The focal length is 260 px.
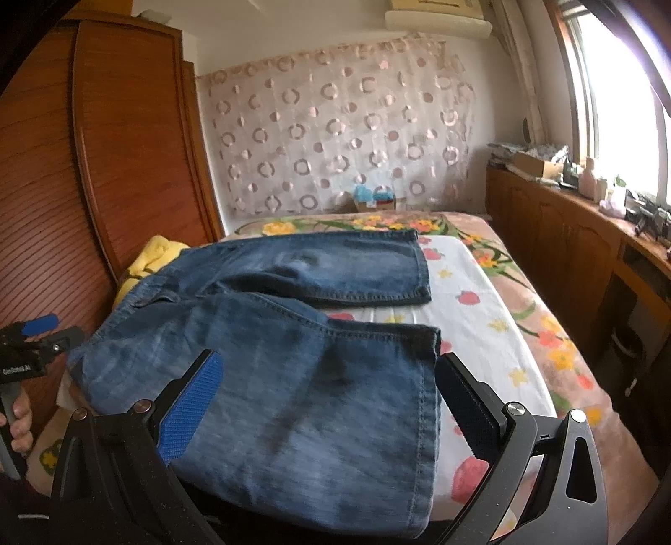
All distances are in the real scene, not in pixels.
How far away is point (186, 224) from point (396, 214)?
1.171 m

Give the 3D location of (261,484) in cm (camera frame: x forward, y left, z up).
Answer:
(14.1, 4.8, -15.3)

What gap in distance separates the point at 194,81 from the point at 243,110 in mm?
662

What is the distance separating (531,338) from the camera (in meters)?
0.512

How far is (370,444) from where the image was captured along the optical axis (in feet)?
0.559

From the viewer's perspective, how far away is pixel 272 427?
0.191 meters

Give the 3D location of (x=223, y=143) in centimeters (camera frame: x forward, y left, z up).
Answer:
(196.1, 93.3, 120.0)

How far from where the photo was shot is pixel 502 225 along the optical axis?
1.654 metres

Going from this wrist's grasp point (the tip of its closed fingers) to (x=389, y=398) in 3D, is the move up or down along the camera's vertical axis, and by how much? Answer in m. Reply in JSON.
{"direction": "down", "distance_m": 0.067}

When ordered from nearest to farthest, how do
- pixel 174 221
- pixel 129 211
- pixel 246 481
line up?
pixel 246 481 < pixel 129 211 < pixel 174 221

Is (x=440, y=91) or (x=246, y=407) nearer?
(x=246, y=407)

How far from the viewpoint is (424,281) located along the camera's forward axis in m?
0.361

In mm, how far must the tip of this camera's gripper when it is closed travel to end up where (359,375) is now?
108

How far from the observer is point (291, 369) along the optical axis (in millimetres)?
249

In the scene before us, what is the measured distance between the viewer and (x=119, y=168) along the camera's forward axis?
71.7cm

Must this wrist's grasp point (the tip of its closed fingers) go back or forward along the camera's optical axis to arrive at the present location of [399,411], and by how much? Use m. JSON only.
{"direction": "forward", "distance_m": 0.060}

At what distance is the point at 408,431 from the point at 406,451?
0.018m

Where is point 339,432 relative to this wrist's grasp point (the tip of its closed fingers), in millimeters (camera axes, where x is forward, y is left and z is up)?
(51, -8, -87)

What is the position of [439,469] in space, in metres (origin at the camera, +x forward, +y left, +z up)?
(0.142, -0.085, -0.146)

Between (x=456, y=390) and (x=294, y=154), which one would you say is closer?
(x=456, y=390)

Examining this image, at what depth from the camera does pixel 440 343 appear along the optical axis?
0.238 metres

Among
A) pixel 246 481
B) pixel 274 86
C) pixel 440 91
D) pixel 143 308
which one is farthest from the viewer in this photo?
pixel 274 86

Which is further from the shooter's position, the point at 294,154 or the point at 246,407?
the point at 294,154

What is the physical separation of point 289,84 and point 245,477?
2.294 metres

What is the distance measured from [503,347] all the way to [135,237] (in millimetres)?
1190

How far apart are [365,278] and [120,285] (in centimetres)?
74.1

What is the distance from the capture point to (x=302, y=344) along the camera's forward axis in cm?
27.2
